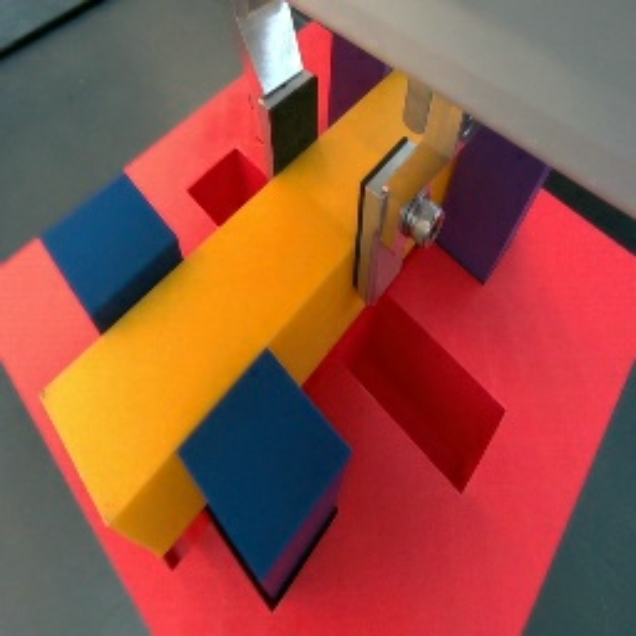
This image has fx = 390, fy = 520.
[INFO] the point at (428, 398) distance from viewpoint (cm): 19
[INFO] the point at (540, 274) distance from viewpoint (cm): 18
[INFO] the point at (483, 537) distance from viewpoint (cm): 14
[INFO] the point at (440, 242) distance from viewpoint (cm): 18
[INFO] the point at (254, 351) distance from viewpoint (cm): 11
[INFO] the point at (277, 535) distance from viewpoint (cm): 9
